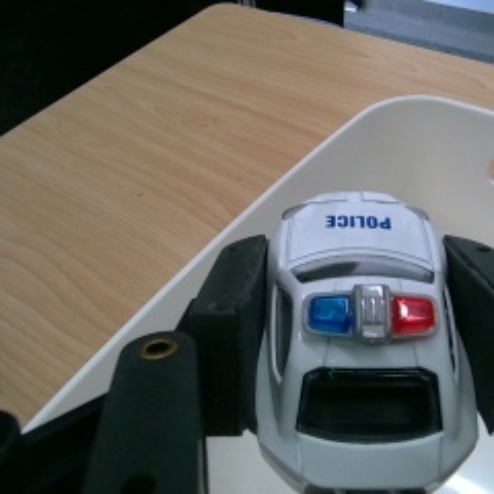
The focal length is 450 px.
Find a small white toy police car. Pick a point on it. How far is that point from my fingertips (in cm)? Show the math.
Where the fingertips would meet: at (351, 272), depth: about 11.2 cm
Small white toy police car: at (367, 410), depth: about 7.5 cm
Ahead = object depth - fingertip depth = 7.5 - 11.2 = -3.7 cm
Right of the fingertips: about 0.0 cm
Down from the fingertips: about 2.1 cm
Distance = sqrt(ahead^2 + right^2 + down^2) = sqrt((-3.7)^2 + 0.0^2 + 2.1^2) = 4.3 cm
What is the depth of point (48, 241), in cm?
32.1
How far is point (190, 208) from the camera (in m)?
0.330
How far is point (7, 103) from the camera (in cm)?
106.6
